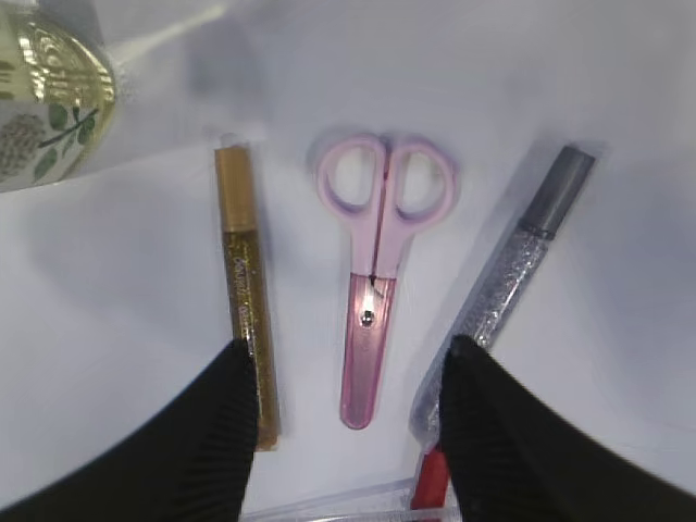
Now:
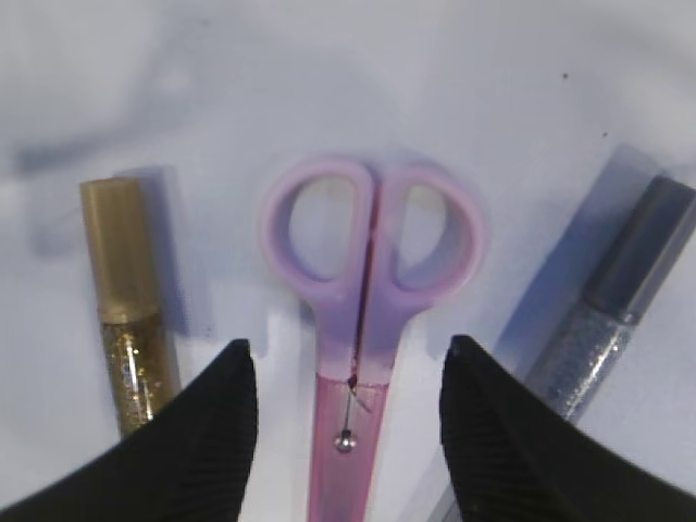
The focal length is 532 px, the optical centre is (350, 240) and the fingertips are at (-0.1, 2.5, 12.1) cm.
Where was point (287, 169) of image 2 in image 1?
[333, 141]
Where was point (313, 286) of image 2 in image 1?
[349, 216]
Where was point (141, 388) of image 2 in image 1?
[245, 273]
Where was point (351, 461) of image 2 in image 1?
[371, 331]
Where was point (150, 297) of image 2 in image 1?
[251, 219]
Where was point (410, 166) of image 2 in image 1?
[409, 141]
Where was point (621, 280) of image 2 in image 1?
[541, 211]
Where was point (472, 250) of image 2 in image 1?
[448, 195]
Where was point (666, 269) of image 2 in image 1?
[569, 203]
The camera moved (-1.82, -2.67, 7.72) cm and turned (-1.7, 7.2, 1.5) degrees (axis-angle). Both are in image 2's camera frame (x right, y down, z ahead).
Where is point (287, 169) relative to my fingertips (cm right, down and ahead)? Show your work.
Match in image 1: (333, 141)
Lens distortion: small
Corrected for the turn = (333, 141) rotated by (1.7, -7.2, -1.5) degrees = (262, 125)
Parallax in y = 125 - 169 = -44 px
Pixels from centre = 125 - 240 = -115 px
Depth = (focal length * move down - pixels from centre * move ahead) / parallax = (532 * (-2.67) - (-115) * 7.72) / (-44) = (-1420.44 - (-887.8)) / (-44) = -532.64 / (-44) = 12.1 cm
Right of the camera = (x - centre x) * depth / focal length = (287 - 350) * 12.1 / 532 = -1.4 cm
Down from the camera = (y - centre y) * depth / focal length = (169 - 240) * 12.1 / 532 = -1.6 cm
Offset = (right, down, depth) - fingertips = (-1.4, -1.6, 12.1) - (-0.1, 2.5, 12.1) = (-1.3, -4.1, 0.0) cm
Is that point where the fingertips would close? no
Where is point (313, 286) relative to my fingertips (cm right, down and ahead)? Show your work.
Match in image 1: (349, 216)
Lens distortion: small
Corrected for the turn = (349, 216) rotated by (1.7, -7.2, -1.5) degrees = (281, 201)
Parallax in y = 201 - 286 = -85 px
Pixels from centre = 201 - 240 = -39 px
Depth = (focal length * move down - pixels from centre * move ahead) / parallax = (532 * (-2.67) - (-39) * 7.72) / (-85) = (-1420.44 - (-301.08)) / (-85) = -1119.36 / (-85) = 13.2 cm
Right of the camera = (x - centre x) * depth / focal length = (313 - 350) * 13.2 / 532 = -0.9 cm
Down from the camera = (y - centre y) * depth / focal length = (286 - 240) * 13.2 / 532 = 1.1 cm
Offset = (right, down, depth) - fingertips = (-0.9, 1.1, 13.2) - (-0.1, 2.5, 12.1) = (-0.8, -1.4, 1.1) cm
Is that point where the fingertips would close? no
